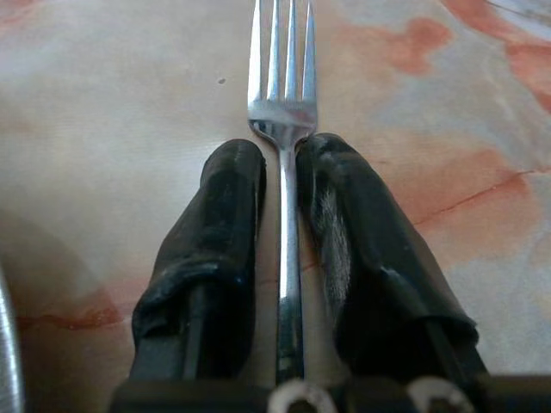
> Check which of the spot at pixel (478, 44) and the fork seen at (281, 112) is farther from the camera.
spot at pixel (478, 44)
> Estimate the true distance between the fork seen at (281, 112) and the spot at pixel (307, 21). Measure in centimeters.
4.6
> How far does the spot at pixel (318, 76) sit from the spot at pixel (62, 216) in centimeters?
9.4
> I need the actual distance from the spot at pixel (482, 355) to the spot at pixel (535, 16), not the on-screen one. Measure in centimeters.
16.3
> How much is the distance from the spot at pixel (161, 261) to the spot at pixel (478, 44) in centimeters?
15.4
